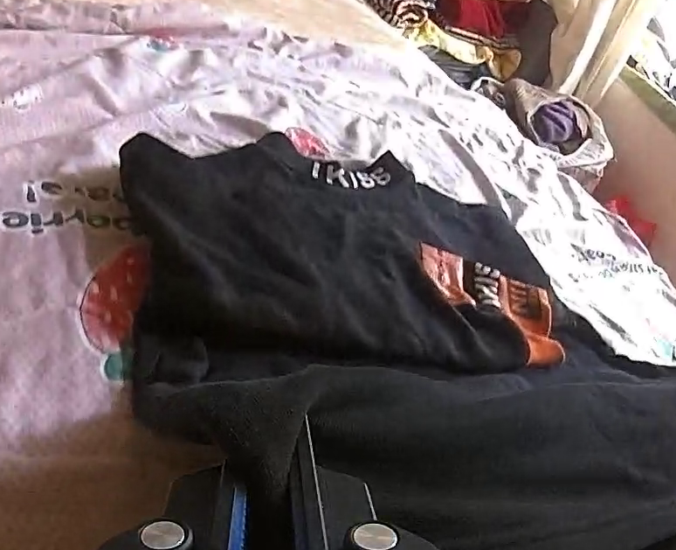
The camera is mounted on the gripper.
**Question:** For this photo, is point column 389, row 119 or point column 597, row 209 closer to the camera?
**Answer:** point column 389, row 119

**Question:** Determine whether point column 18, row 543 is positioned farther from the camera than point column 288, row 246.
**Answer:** no

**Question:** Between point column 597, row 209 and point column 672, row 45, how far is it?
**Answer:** 70.0 in

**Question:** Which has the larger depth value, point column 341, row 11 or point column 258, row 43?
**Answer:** point column 341, row 11

